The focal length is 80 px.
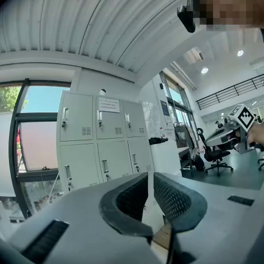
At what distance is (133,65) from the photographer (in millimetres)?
1643

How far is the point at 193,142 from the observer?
6.828ft

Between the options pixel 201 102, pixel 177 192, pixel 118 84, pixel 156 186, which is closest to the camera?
pixel 177 192

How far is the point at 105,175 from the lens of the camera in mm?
688

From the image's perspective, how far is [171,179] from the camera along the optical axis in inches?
3.08

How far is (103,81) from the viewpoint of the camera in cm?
148.7

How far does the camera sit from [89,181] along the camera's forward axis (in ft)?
2.017

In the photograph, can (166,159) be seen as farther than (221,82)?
No

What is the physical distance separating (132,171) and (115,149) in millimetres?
285

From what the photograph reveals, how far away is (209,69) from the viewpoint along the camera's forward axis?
3.363 m

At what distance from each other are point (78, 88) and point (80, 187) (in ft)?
4.457

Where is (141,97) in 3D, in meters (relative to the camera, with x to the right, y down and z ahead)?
(0.203, -0.844, 1.939)

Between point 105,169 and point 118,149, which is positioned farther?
point 118,149

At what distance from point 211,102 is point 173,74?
11.084 ft

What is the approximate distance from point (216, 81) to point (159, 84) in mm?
4902

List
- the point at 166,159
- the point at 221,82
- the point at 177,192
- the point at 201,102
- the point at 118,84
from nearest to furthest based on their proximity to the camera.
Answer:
the point at 177,192, the point at 166,159, the point at 118,84, the point at 221,82, the point at 201,102

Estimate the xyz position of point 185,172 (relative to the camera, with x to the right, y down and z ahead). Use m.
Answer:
(1.348, 1.083, 1.785)

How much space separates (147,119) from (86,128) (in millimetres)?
808

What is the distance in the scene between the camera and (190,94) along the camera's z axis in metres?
4.907

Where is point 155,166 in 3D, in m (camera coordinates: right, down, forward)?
(0.287, 0.447, 1.010)

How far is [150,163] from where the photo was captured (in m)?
0.960

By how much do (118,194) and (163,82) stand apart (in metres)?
4.283

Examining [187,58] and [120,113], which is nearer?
[120,113]
